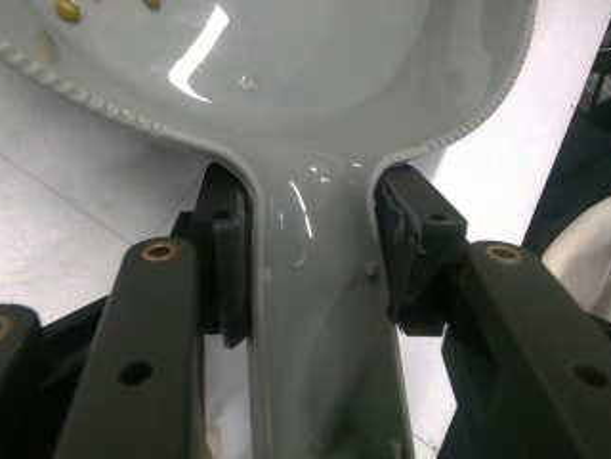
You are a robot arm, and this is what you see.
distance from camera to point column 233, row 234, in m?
0.076 m
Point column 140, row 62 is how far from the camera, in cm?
10.1 cm
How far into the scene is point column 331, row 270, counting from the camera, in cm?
8.8 cm
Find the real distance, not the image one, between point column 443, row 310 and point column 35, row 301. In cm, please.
9.0 cm
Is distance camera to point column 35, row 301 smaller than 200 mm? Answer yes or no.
yes
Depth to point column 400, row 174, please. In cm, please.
9.7 cm
